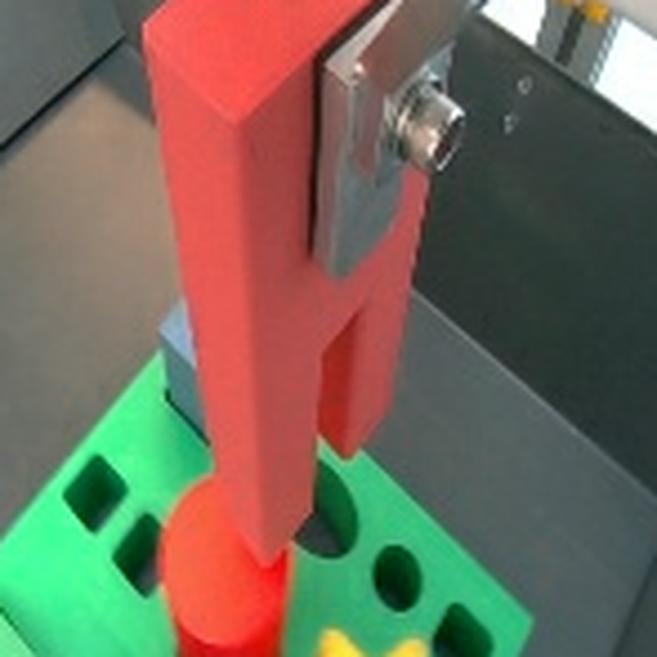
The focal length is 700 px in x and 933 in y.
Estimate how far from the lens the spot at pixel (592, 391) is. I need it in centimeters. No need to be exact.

around 46 centimeters

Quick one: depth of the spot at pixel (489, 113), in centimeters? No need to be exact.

around 43 centimeters

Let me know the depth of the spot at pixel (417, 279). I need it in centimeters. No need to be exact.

around 50 centimeters

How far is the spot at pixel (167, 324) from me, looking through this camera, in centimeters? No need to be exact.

around 36 centimeters

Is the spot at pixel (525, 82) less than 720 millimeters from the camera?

yes

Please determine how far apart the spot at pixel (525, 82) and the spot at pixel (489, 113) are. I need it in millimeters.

around 26 millimeters

